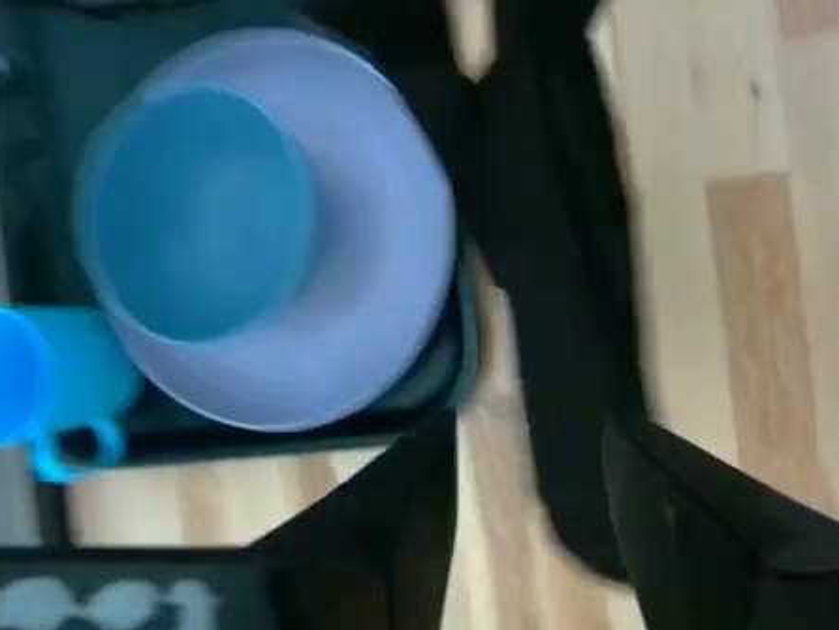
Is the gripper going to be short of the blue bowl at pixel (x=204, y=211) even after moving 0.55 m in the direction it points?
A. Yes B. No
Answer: B
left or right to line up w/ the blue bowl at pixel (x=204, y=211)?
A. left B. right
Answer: A
